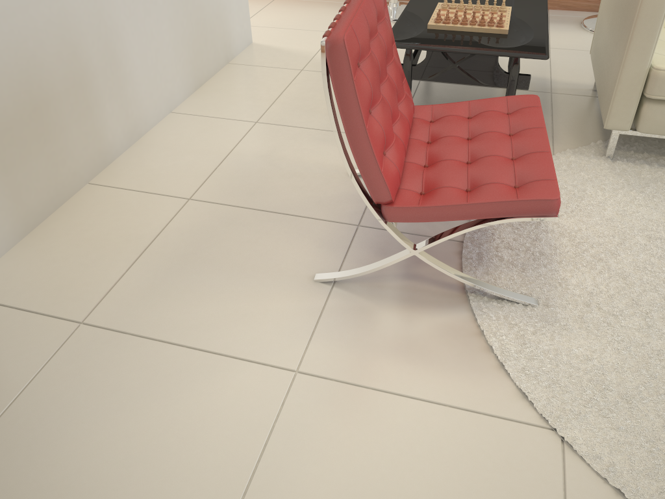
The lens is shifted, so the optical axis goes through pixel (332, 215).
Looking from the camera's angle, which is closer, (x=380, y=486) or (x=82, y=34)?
(x=380, y=486)

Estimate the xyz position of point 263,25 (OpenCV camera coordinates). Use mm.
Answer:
(-491, -1347, 4080)

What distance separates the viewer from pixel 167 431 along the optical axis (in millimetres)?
1451

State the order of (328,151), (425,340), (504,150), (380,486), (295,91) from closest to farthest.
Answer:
(380,486)
(425,340)
(504,150)
(328,151)
(295,91)

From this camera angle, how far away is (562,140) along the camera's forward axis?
2631 millimetres

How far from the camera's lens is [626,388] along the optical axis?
152cm

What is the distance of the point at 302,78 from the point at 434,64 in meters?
0.97

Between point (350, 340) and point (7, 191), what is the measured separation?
1316mm

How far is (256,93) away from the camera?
313 cm

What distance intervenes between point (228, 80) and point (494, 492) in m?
2.60

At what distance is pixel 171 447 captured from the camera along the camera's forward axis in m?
1.41

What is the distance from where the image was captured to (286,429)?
1447 millimetres

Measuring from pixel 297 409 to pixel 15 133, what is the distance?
4.55 feet

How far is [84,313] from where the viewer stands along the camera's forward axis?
180cm

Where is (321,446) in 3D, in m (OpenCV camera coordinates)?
(-0.03, 0.57, 1.41)

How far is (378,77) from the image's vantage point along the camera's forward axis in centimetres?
167

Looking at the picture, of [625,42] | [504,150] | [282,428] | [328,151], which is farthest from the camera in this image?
[328,151]

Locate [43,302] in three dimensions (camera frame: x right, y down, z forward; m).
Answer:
(-0.92, 0.28, 1.84)

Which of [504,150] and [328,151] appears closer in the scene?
[504,150]

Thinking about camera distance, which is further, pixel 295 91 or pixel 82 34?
pixel 295 91

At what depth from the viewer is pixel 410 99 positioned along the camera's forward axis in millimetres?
2065

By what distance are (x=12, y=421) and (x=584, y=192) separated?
2.08 metres

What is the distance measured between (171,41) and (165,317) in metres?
1.64
